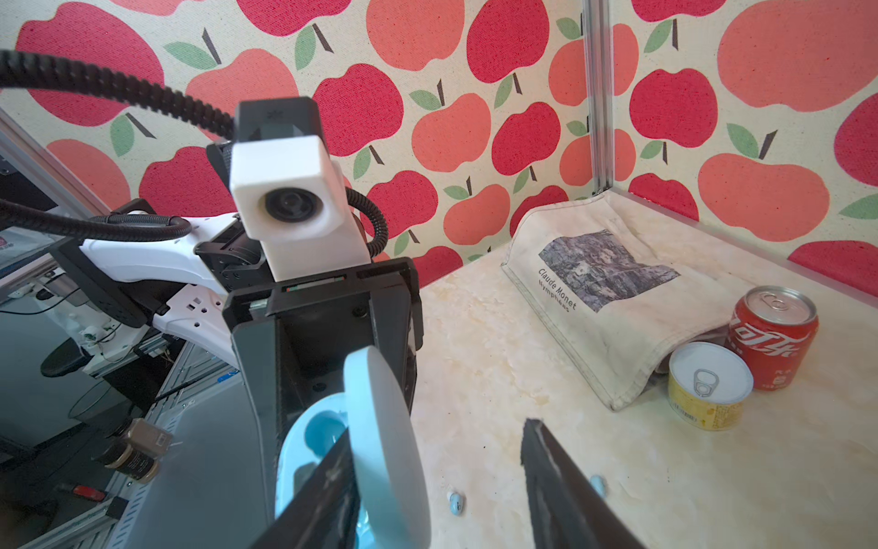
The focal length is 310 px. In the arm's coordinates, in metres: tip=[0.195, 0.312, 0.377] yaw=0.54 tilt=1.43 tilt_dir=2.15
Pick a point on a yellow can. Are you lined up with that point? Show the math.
Yellow can: pixel (711, 378)
Spot straight below the gripper: below the picture
Gap right in the picture ≈ 0.230 m
Gap up in the picture ≈ 0.172 m
Picture right, in the arm's axes = (cos(yaw), sin(yaw)) = (cos(0.54), sin(0.54)) = (0.858, 0.514)
Picture up, in the arm's axes = (-sin(yaw), cos(yaw)) = (-0.514, 0.858)
Move = gap right · picture right + gap up · picture up = 0.230 · (0.858, 0.514) + 0.172 · (-0.514, 0.858) = (0.109, 0.266) m
Goal = tip + move = (0.195, 0.312) + (0.109, 0.266) = (0.304, 0.578) m
Length of the move = √(0.109² + 0.266²) = 0.287 m
Lined up (within 0.02 m)? 0.287 ≥ 0.02, so no
